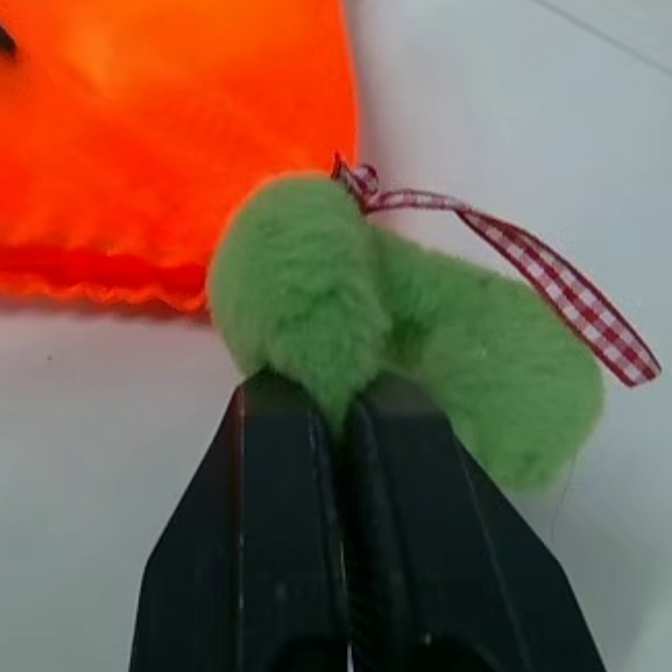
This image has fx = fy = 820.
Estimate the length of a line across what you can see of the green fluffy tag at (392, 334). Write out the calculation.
True size ≈ 5.9 cm
Endpoints: (220, 242), (584, 438)
Apparent size = sqrt((584 - 220)^2 + (438 - 242)^2) = 413 px
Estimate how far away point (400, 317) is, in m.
0.113
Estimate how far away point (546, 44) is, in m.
0.301
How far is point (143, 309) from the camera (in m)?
0.197
